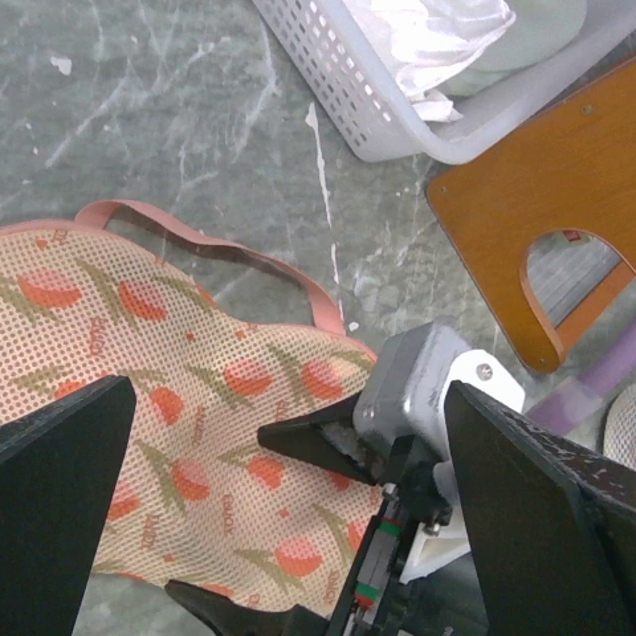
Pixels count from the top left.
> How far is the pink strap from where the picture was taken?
~36.7 cm.
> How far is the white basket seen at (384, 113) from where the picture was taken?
~37.5 cm.
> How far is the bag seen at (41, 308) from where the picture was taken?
~27.7 cm.
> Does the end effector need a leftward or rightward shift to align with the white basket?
Right.
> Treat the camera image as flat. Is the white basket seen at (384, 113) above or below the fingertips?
Above.
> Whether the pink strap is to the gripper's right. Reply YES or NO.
NO.
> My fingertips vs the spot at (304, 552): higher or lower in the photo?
Higher.
